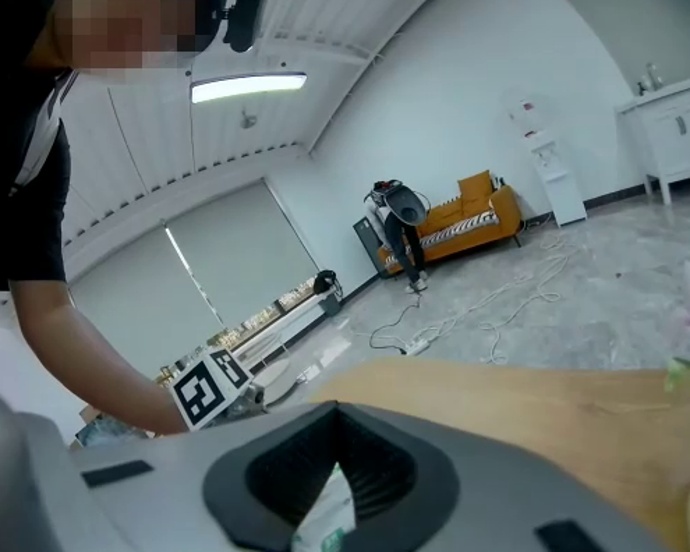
Estimate depth: the spot at [503, 167].
191 cm

Estimate depth: the spot at [512, 336].
86 cm

Estimate depth: the spot at [190, 195].
268 cm

Estimate depth: the spot at [213, 329].
263 cm

Estimate depth: the spot at [268, 186].
345 cm

Estimate depth: the spot at [503, 134].
174 cm

At what distance from the camera does the spot at [386, 382] appear?
39 cm

What's the straight distance from the spot at [268, 186] over to the spot at [190, 195]?
128 cm

